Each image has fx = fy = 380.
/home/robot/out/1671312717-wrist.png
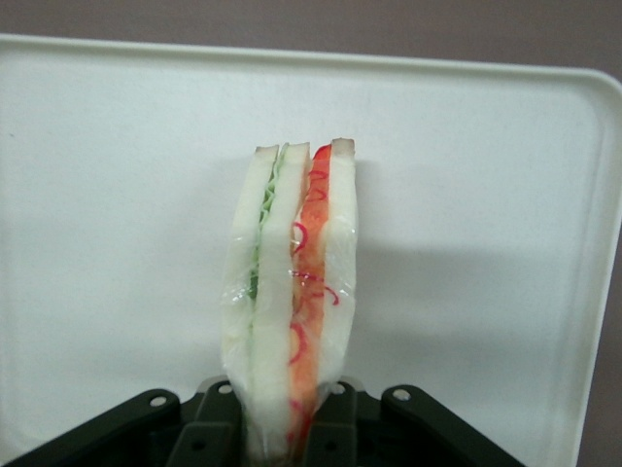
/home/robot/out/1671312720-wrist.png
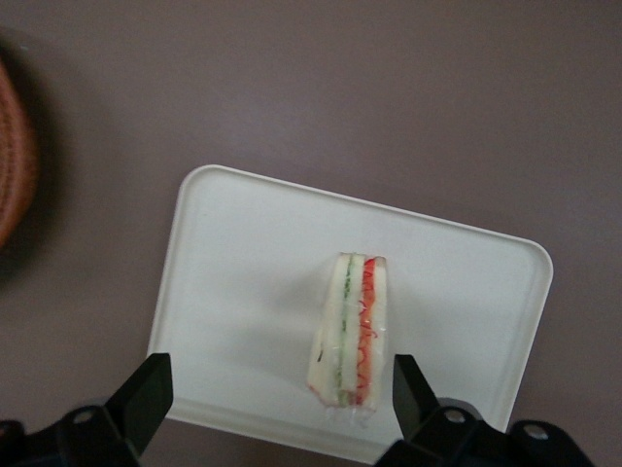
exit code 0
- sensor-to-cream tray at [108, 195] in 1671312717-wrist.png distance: 22.4 cm.
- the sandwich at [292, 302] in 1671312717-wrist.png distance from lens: 11.9 cm.
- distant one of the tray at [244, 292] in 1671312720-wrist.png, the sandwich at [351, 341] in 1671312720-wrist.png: The tray.
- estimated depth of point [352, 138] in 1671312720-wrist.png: 36.8 cm.
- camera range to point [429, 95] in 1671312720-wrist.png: 36.3 cm.
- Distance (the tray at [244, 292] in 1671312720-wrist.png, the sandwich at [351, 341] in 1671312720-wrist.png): 12.0 cm.
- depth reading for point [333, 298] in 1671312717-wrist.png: 12.0 cm.
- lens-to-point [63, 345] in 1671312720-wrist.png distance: 39.1 cm.
